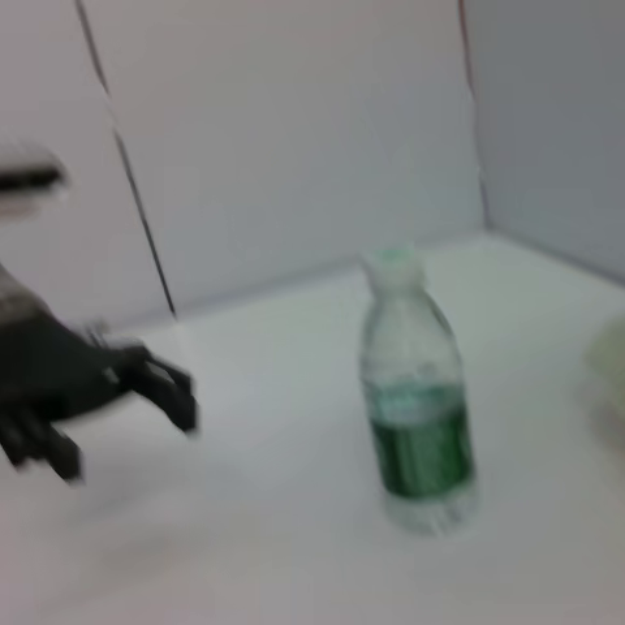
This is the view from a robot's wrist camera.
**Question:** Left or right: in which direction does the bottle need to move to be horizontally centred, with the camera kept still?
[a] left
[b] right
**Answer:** a

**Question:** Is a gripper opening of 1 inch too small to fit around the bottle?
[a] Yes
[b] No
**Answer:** a

